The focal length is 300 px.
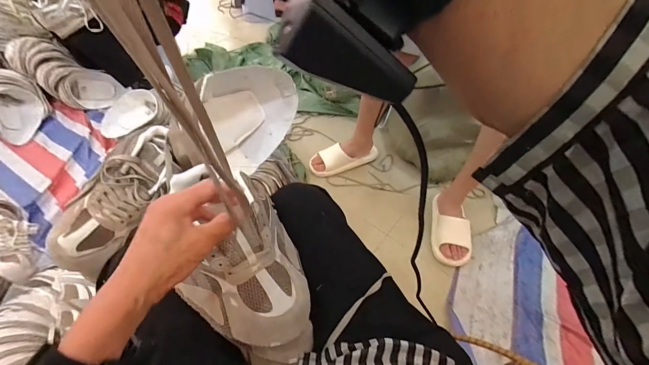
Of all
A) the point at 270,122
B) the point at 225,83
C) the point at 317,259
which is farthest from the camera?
the point at 270,122

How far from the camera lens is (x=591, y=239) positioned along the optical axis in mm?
161

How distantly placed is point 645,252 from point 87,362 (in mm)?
321

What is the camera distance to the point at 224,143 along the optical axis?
20.72 inches

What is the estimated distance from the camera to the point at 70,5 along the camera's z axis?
1.093 metres

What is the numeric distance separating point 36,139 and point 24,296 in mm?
867

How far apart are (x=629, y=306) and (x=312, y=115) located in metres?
1.346

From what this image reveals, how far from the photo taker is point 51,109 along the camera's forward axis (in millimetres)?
1308

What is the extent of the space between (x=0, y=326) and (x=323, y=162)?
917 mm

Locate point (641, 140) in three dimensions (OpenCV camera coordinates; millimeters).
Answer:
(135, -18, 127)

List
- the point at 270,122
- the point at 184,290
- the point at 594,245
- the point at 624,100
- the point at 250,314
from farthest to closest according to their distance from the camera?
the point at 270,122
the point at 184,290
the point at 250,314
the point at 594,245
the point at 624,100

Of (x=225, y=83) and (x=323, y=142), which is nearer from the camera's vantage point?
(x=225, y=83)

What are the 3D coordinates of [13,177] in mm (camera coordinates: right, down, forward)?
(-1128, -17, 1076)

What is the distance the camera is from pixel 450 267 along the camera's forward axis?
2.908 feet

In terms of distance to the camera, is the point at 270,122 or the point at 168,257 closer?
the point at 168,257

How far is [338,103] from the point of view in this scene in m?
1.387

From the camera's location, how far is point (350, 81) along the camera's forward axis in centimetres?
14.7

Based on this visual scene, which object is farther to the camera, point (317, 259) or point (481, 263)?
point (481, 263)

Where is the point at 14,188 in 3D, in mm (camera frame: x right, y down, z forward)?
(-1095, 20, 1048)

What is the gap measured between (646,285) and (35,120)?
5.930 feet

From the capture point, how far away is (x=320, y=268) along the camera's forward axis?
1.392ft

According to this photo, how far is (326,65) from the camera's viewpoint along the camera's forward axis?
0.139 metres

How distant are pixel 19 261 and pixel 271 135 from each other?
655mm
